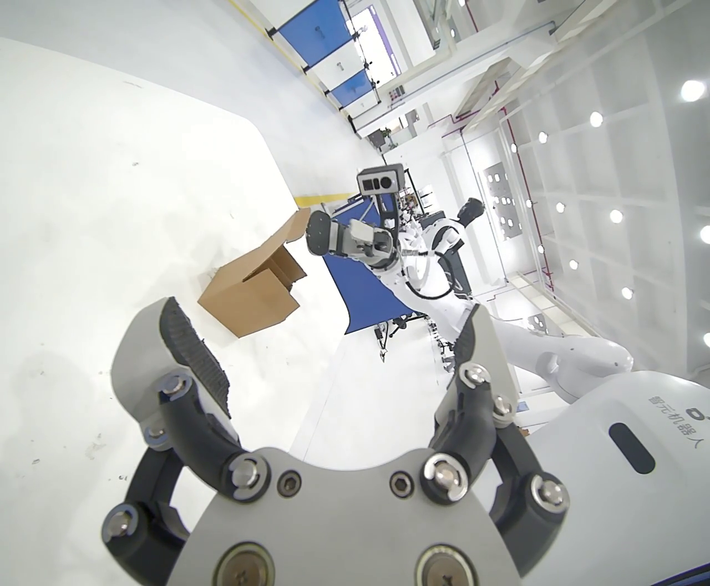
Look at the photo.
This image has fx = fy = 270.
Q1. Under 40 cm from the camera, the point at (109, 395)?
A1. yep

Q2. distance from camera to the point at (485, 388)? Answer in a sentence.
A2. The distance between the lens and the point at (485, 388) is 8.4 cm.

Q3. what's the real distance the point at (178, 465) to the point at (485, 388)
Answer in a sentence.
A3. Going straight from the point at (178, 465) to the point at (485, 388) covers 9.8 cm.

